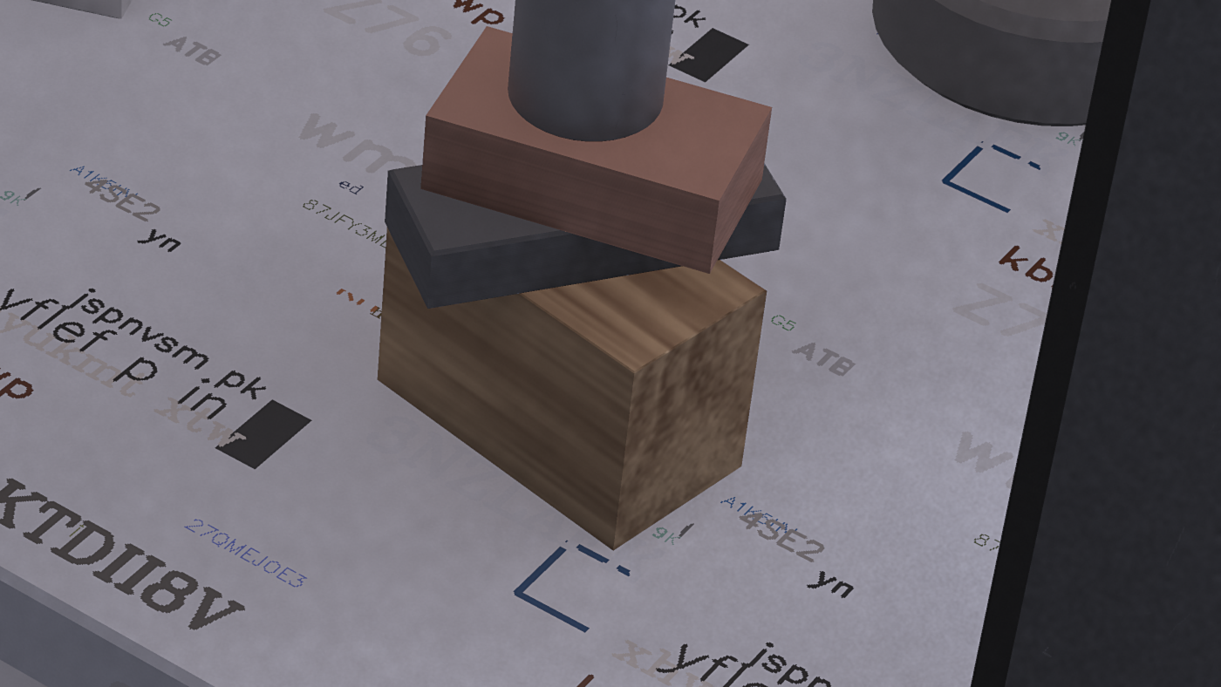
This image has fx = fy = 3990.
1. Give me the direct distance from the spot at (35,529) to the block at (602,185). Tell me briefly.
Approximately 6.1 inches.
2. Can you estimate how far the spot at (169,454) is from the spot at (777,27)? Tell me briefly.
Roughly 9.6 inches in a straight line.
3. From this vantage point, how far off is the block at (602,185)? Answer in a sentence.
I'd say 35.2 inches.
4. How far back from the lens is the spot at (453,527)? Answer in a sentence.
The depth is 36.8 inches.
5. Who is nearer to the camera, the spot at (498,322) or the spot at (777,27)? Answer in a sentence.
The spot at (498,322) sits closer.
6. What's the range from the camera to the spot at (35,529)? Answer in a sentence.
I'd say 36.3 inches.
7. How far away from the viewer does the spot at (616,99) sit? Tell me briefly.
Estimated at 35.0 inches.
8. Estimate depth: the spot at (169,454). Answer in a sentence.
The depth is 37.2 inches.
